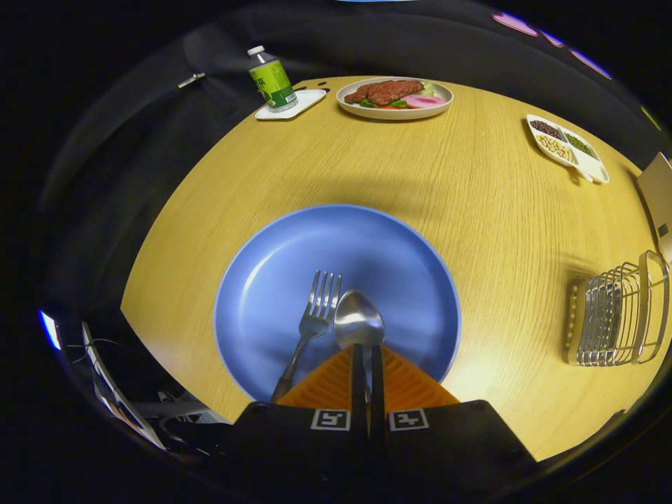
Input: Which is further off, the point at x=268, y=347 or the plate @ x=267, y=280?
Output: the plate @ x=267, y=280
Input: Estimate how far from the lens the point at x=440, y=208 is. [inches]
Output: approximately 8.0 in
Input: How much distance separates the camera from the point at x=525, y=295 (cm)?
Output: approximately 14.6 cm
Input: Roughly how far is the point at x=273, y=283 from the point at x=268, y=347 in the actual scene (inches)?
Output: approximately 2.6 in
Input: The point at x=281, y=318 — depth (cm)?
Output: approximately 18.8 cm
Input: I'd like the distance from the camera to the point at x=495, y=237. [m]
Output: approximately 0.176 m
